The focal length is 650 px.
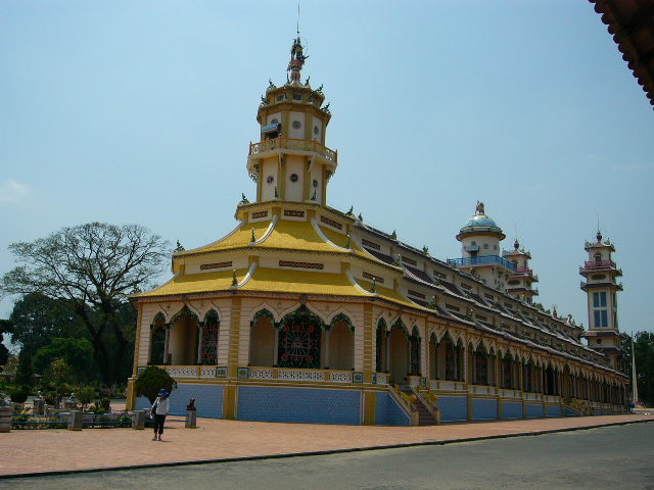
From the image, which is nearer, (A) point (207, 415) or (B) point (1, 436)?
(B) point (1, 436)

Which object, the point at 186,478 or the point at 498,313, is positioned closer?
the point at 186,478

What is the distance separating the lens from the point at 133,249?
5706 centimetres

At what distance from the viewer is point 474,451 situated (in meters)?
19.6

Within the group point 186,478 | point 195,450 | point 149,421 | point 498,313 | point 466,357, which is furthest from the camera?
point 498,313

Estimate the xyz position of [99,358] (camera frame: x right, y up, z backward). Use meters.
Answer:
(-20.76, -10.40, -59.09)

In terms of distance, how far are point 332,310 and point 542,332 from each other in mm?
40479

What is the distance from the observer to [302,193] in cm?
3947

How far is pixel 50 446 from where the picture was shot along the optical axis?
54.6ft

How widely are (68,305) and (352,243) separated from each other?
29.4m

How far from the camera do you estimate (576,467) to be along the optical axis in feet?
52.9

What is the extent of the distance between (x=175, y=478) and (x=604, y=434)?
997 inches

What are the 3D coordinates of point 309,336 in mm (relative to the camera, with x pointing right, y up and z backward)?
(-915, -4680, -33125)

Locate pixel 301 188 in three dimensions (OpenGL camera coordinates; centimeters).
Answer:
(-153, 347, -3959)

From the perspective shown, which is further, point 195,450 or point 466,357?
point 466,357

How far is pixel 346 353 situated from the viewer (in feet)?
112

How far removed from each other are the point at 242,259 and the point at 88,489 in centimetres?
2364

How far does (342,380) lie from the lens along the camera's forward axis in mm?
31250

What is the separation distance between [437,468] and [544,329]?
6121 cm

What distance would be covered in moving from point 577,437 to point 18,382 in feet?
167

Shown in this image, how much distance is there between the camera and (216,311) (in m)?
32.4

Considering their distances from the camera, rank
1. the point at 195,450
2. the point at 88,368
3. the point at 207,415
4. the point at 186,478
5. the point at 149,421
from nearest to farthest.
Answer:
the point at 186,478 < the point at 195,450 < the point at 149,421 < the point at 207,415 < the point at 88,368

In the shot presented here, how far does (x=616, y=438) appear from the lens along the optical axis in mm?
28234
